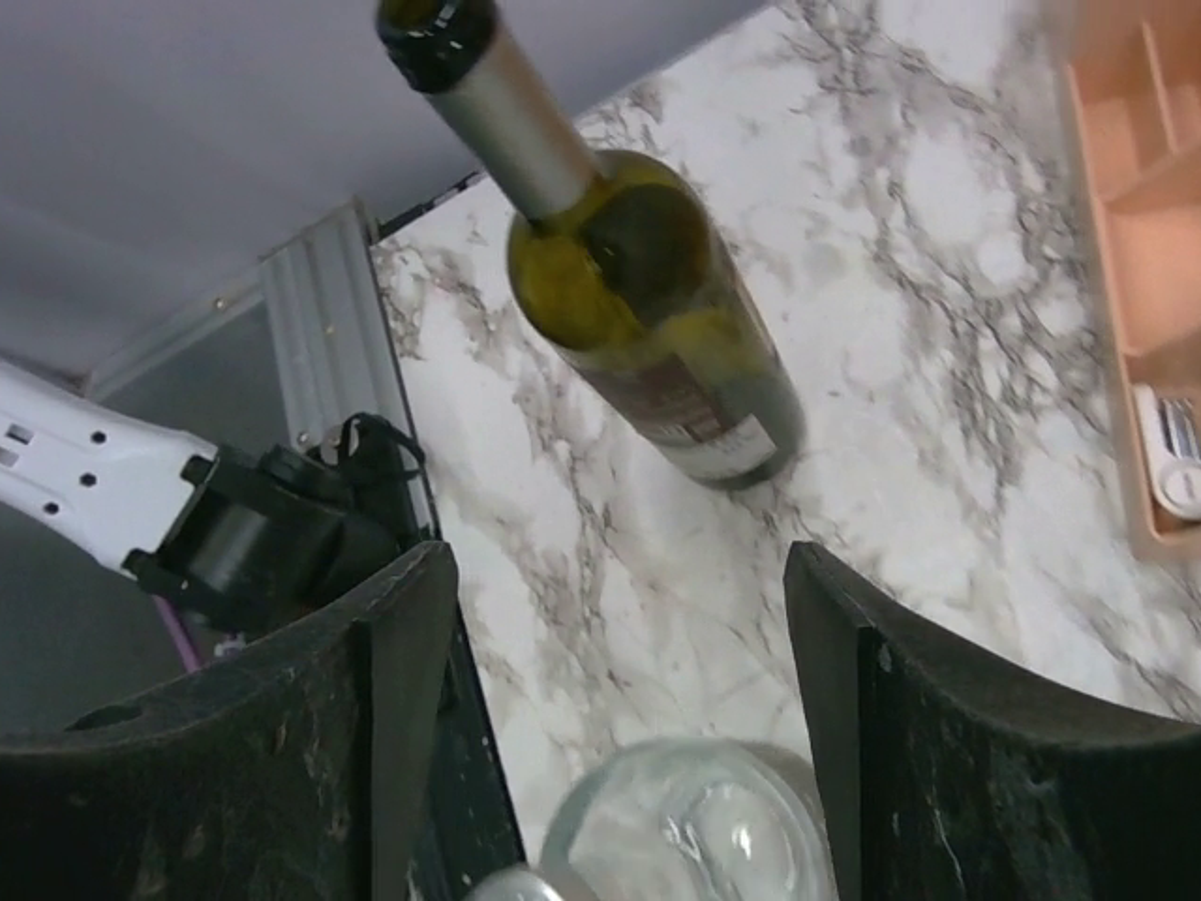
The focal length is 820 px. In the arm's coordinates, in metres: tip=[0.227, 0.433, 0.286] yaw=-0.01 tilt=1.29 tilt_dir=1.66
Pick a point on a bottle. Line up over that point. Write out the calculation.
Bottle: pixel (633, 299)
Where the gripper would land: (829, 707)
Offset right in the image ≈ -0.026 m
Offset up in the image ≈ 0.110 m
Image right, in the arm's axes = (cos(yaw), sin(yaw)) = (cos(-0.01), sin(-0.01)) = (1.000, -0.010)
Image up, in the arm's axes = (-sin(yaw), cos(yaw)) = (0.010, 1.000)
Move = offset right · image right + offset up · image up = -0.026 · (1.000, -0.010) + 0.110 · (0.010, 1.000) = (-0.025, 0.110) m
New position = tip + move = (0.227, 0.433) + (-0.025, 0.110) = (0.202, 0.543) m
Distance to move = √((-0.025)² + 0.110²) = 0.113 m
Lined up before the move (within 0.02 m)? 0.113 ≥ 0.02, so no
